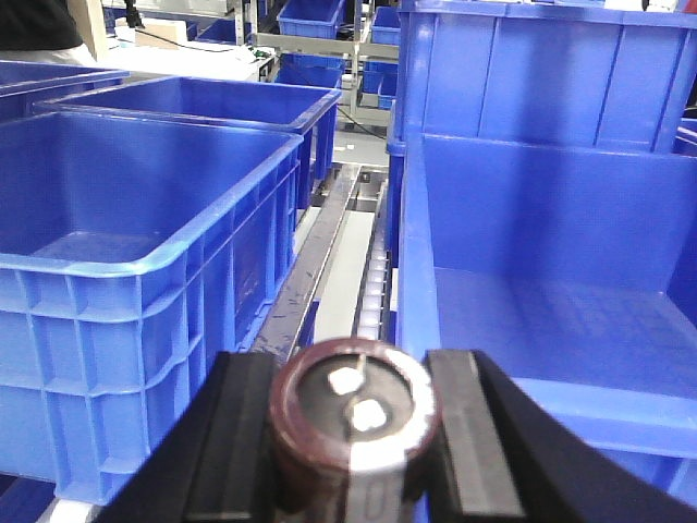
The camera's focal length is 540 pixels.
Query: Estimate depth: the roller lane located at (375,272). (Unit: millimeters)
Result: 733
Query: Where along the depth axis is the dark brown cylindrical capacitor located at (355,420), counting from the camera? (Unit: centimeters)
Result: 8.0
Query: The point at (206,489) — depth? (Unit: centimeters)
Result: 7.1
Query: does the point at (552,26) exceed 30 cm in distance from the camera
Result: Yes
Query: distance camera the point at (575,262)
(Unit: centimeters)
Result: 64.6
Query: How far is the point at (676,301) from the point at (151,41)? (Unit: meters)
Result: 1.975
